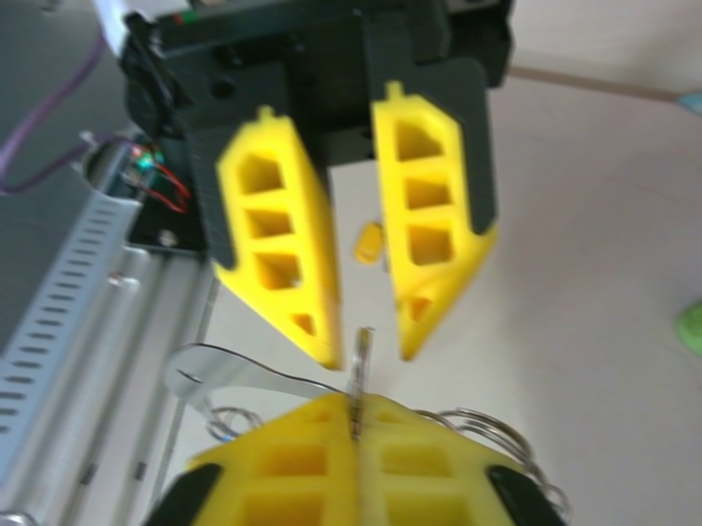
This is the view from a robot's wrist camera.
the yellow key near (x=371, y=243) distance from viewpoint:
39.4 cm.
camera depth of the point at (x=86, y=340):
31.5 cm.
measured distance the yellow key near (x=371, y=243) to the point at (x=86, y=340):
24.0 cm.
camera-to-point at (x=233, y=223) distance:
10.4 cm.
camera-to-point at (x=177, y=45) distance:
10.5 cm.
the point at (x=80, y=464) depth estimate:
27.1 cm.
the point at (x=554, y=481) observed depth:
30.0 cm.
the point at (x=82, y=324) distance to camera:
32.1 cm.
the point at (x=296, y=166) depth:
10.3 cm.
